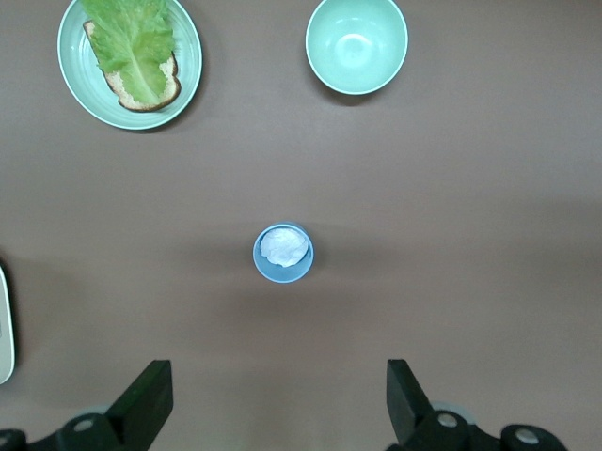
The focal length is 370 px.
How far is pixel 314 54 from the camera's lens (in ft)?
1.64

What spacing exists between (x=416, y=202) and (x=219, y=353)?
1.332 ft

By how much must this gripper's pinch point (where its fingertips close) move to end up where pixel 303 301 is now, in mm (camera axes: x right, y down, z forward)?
(9, 55, 431)

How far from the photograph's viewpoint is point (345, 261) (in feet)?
1.92

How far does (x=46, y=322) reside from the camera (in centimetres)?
59.8

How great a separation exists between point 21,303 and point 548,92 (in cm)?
89.1

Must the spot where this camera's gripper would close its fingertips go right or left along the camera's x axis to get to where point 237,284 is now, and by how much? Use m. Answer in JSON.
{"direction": "left", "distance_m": 0.097}

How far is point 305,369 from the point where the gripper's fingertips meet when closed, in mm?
486

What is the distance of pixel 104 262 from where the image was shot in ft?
1.90

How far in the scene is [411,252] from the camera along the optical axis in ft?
1.91

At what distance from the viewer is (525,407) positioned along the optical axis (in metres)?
0.63

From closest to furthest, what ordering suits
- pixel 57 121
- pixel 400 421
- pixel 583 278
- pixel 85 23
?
1. pixel 400 421
2. pixel 85 23
3. pixel 57 121
4. pixel 583 278

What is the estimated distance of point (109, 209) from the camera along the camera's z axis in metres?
0.56

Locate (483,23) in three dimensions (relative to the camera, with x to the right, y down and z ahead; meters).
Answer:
(0.259, -0.297, 0.520)

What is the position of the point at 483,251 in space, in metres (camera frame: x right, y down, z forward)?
(0.287, 0.035, 0.582)

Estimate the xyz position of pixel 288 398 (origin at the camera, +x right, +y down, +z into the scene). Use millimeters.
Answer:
(-27, 292, 626)

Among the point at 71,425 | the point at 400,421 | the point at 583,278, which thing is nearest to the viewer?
the point at 71,425

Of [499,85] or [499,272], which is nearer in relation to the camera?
[499,85]

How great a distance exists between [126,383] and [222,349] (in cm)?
17.9

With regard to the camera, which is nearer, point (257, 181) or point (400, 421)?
point (400, 421)

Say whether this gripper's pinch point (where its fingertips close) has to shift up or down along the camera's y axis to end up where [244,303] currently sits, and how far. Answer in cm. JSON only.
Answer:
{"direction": "down", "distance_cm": 5.8}

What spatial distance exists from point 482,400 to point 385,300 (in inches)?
10.16

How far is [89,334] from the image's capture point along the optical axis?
1.975 ft

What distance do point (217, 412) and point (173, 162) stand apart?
1.418 feet

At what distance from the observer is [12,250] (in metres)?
0.57

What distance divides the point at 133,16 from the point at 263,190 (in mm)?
292
